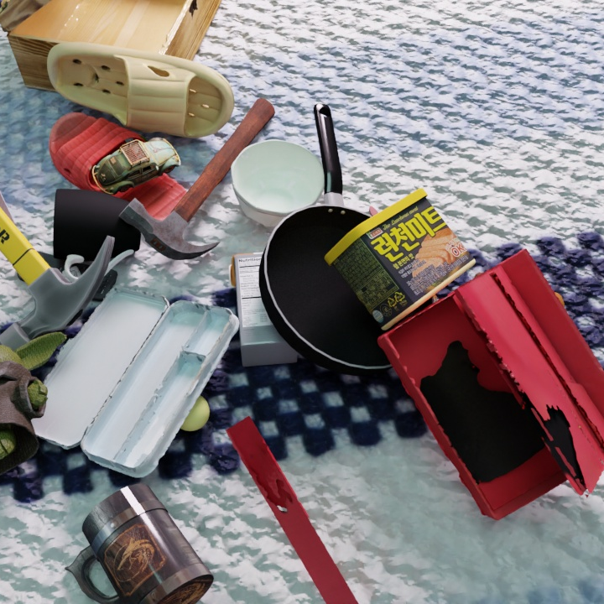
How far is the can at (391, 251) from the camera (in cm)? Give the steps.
Edges: (353, 292), (446, 222)
Actual size parallel to the image plane ≈ 12.4 cm
Size in the image = sqrt((446 - 353)^2 + (292 - 222)^2) = 116 px
Focal length ≈ 770 px
Distance from the camera = focal length * actual size / size in the image = 770 * 12.4 / 116 = 82.3 cm
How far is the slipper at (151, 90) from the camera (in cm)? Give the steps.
Edges: (49, 76), (233, 107)
Actual size parallel to the image plane ≈ 24.6 cm
Size in the image = sqrt((233 - 49)^2 + (107 - 76)^2) = 187 px
Distance from the camera = focal length * actual size / size in the image = 770 * 24.6 / 187 = 101.3 cm
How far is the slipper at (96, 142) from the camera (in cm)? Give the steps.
Edges: (49, 134), (185, 193)
Actual size parallel to the image plane ≈ 19.1 cm
Size in the image = sqrt((185 - 49)^2 + (193 - 134)^2) = 148 px
Distance from the camera = focal length * actual size / size in the image = 770 * 19.1 / 148 = 99.4 cm
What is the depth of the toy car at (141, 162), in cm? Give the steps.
Edges: (93, 180), (172, 146)
Actual size parallel to the image plane ≈ 10.6 cm
Size in the image = sqrt((172 - 93)^2 + (180 - 146)^2) = 86 px
Distance from the camera = focal length * actual size / size in the image = 770 * 10.6 / 86 = 94.9 cm
